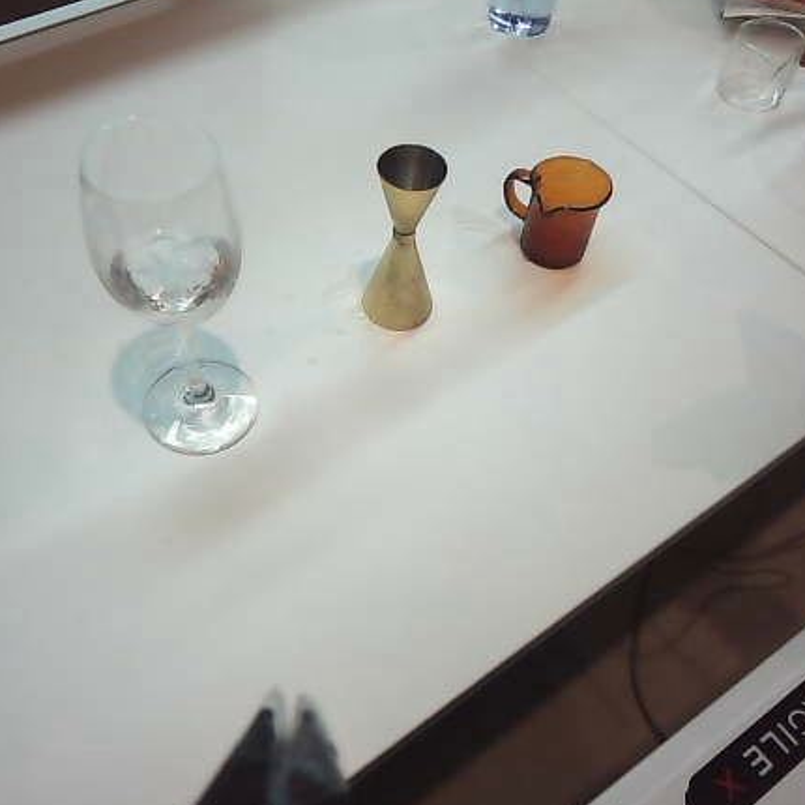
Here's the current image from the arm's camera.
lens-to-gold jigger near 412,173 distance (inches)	20.7
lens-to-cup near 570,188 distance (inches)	24.3
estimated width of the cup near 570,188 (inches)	2.5
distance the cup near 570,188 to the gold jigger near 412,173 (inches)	5.9
